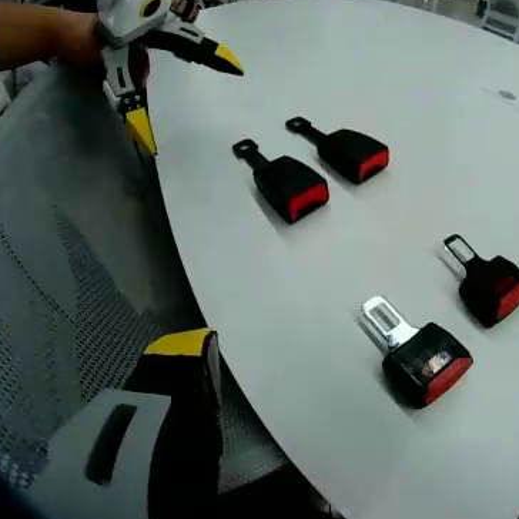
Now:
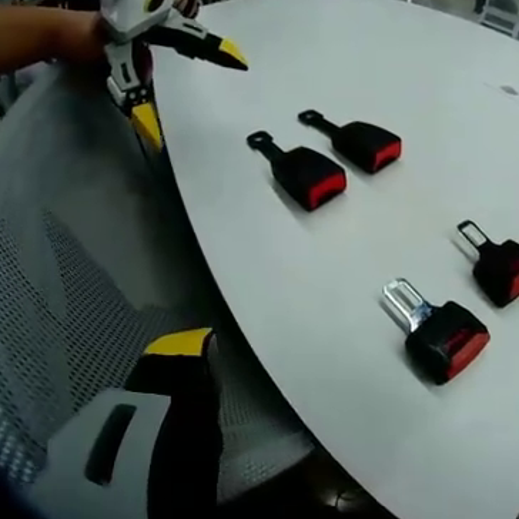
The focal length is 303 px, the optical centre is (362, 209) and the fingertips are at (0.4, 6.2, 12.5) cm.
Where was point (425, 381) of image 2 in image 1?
[403, 405]
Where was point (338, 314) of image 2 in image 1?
[315, 332]
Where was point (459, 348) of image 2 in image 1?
[439, 373]
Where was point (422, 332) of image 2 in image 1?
[400, 356]
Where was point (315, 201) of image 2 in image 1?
[296, 213]
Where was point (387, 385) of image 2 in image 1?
[363, 408]
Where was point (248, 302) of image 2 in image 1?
[226, 317]
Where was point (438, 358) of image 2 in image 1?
[416, 382]
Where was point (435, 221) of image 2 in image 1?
[421, 235]
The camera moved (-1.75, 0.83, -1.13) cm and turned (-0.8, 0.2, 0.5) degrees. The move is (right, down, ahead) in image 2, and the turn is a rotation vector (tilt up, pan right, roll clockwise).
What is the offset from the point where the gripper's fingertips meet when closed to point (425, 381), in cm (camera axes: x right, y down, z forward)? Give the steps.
Same point in image 1: (403, 405)
Lens distortion: too large to triangulate
Depth ≈ 19.7 cm
Right of the camera ≈ 4.8 cm
Down from the camera ≈ 12.9 cm
Offset = (right, down, depth) − fingertips = (4.8, 12.9, 19.7) − (0.4, 6.2, 12.5) = (4.4, 6.7, 7.2) cm
Between the fingers? no
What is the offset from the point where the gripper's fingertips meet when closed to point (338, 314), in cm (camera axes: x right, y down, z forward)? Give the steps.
Same point in image 1: (315, 332)
Lens distortion: too large to triangulate
Depth ≈ 23.2 cm
Right of the camera ≈ -1.9 cm
Down from the camera ≈ 8.4 cm
Offset = (right, down, depth) − fingertips = (-1.9, 8.4, 23.2) − (0.4, 6.2, 12.5) = (-2.3, 2.2, 10.7) cm
Between the fingers? no
